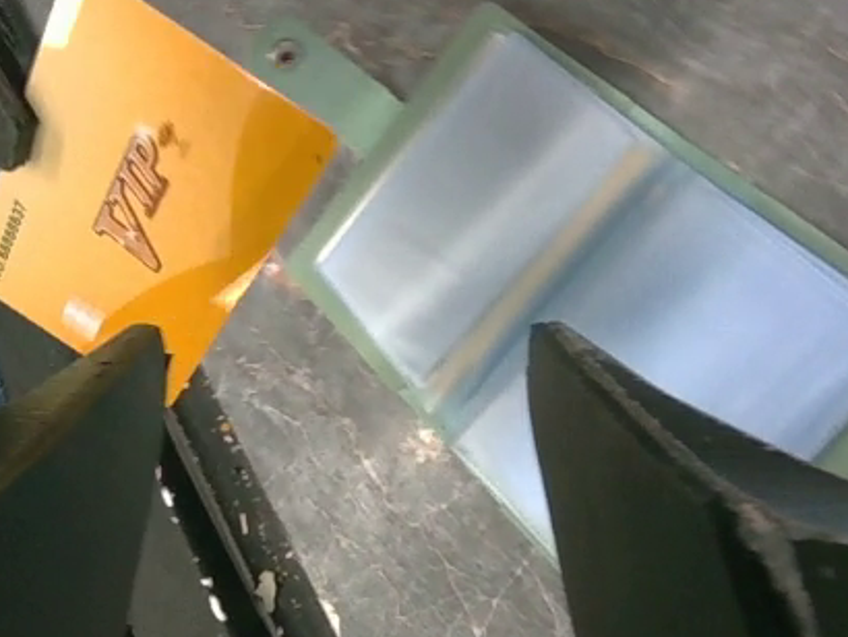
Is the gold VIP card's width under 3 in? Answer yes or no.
Yes.
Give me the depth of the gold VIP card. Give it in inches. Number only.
6.6
